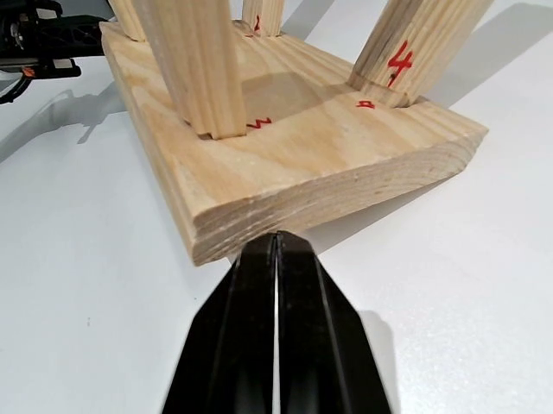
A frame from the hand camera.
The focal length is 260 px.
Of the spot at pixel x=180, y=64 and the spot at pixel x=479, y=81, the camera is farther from the spot at pixel x=479, y=81.
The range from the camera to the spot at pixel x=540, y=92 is 15 cm.
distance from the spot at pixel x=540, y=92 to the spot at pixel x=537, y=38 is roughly 6 cm
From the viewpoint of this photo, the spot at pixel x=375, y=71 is 14 cm away.
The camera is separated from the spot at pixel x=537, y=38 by 17 cm.
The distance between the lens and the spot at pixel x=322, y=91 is 15 cm.
